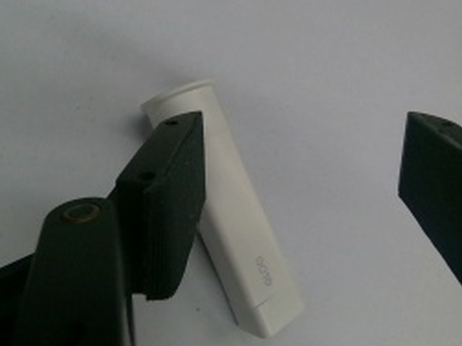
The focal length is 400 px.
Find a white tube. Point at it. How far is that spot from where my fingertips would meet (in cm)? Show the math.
Where the fingertips would meet: pixel (312, 161), depth ~ 11.2 cm
White tube: pixel (237, 235), depth ~ 12.7 cm
Forward = object depth - fingertip depth = 12.7 - 11.2 = 1.5 cm
Right of the fingertips ~ -2.3 cm
Down from the fingertips ~ 2.4 cm
Straight-line distance = sqrt(forward**2 + right**2 + down**2) = sqrt(1.5**2 + (-2.3)**2 + 2.4**2) = 3.6 cm
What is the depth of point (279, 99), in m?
0.173
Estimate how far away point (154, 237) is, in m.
0.066
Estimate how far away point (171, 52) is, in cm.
15.0
